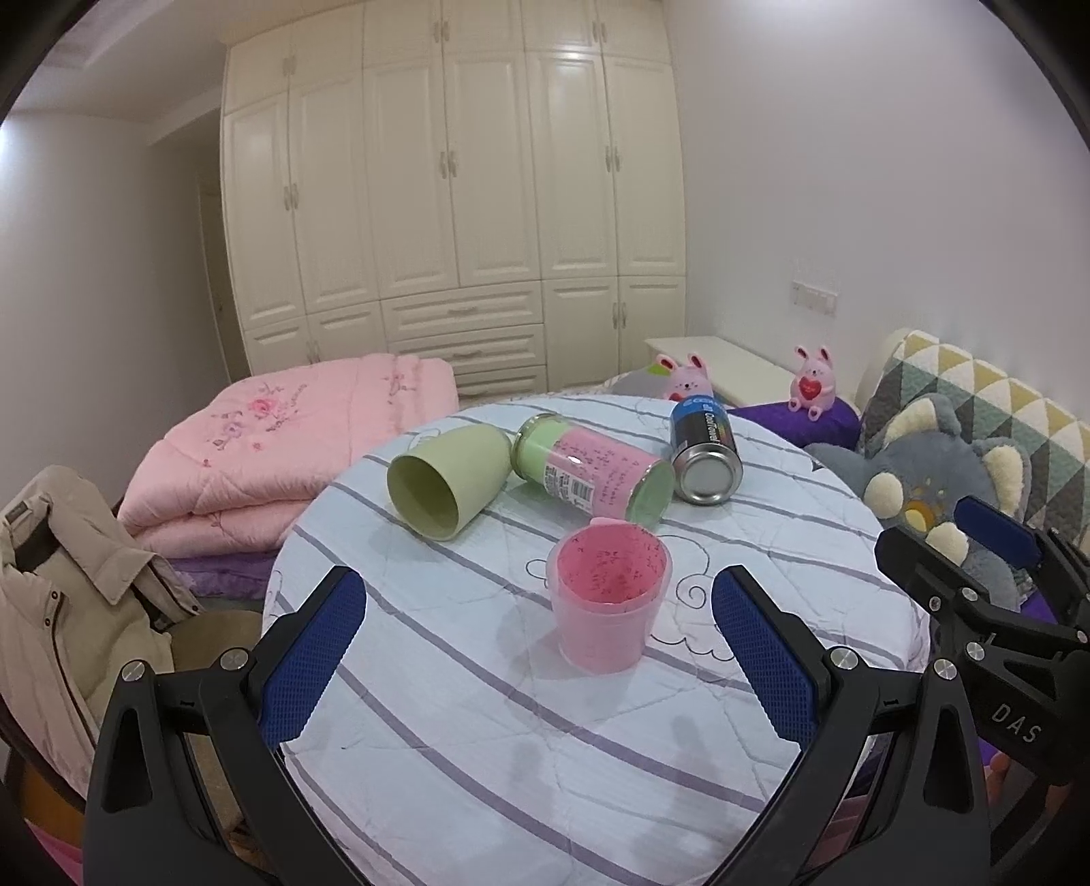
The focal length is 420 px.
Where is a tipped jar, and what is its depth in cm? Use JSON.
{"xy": [593, 474], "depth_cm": 31.5}
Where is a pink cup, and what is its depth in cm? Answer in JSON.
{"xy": [607, 607], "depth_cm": 18.6}
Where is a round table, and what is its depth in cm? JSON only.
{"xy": [477, 716], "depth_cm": 19.2}
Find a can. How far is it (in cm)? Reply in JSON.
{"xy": [706, 450], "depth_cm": 33.0}
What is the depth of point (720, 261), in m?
1.68
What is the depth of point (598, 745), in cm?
17.3
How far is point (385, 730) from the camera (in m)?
0.18
